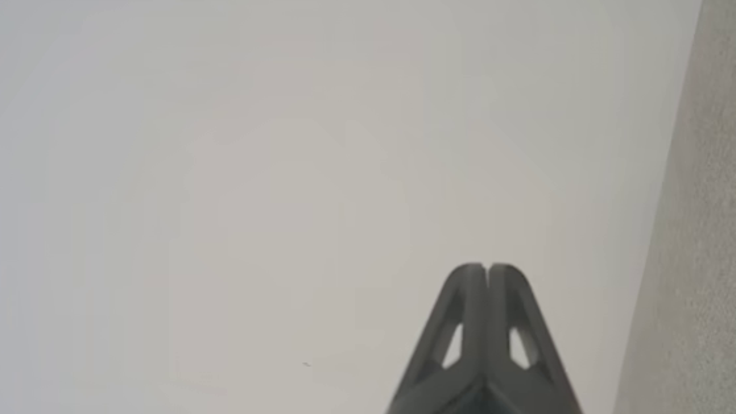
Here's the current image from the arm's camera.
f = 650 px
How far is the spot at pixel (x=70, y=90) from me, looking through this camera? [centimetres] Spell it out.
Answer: Fifty-six centimetres
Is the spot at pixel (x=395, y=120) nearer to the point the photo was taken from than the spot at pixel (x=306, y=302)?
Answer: Yes
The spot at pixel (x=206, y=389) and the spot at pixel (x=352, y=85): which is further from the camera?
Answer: The spot at pixel (x=206, y=389)
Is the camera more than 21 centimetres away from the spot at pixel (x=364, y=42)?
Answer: Yes
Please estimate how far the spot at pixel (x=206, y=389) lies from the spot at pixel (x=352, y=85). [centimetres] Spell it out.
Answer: Thirty-five centimetres
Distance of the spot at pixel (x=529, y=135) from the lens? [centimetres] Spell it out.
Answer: Fifty-five centimetres
